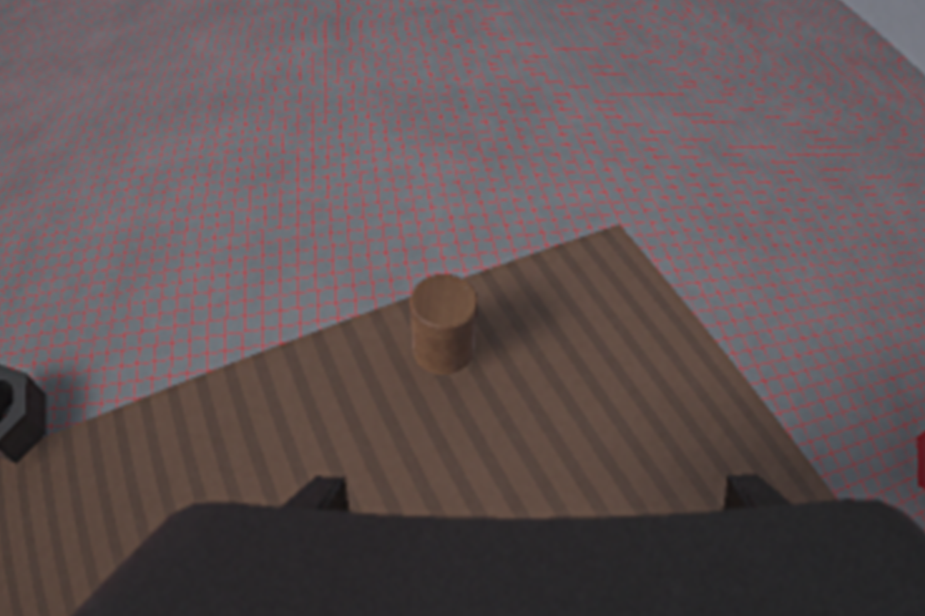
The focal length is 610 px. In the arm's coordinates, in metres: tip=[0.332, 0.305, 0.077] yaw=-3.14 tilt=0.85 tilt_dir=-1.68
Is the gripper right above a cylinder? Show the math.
Cylinder: pixel (443, 323)
Where the gripper would land, going straight down: (502, 585)
Error right in the picture ≈ -0.028 m
Error up in the picture ≈ 0.093 m
Picture right, in the arm's axes = (cos(yaw), sin(yaw)) = (cos(-3.14), sin(-3.14)) = (-1.000, -0.002)
Picture up, in the arm's axes = (-sin(yaw), cos(yaw)) = (0.002, -1.000)
Move = error right * picture right + error up * picture up = -0.028 * (-1.000, -0.002) + 0.093 * (0.002, -1.000) = (0.028, -0.093) m
Goal = tip + move = (0.332, 0.305) + (0.028, -0.093) = (0.360, 0.212) m
Length of the move = sqrt(0.028^2 + (-0.093)^2) = 0.097 m
Lined up (within 0.02 m)? 0.097 >= 0.02, so no
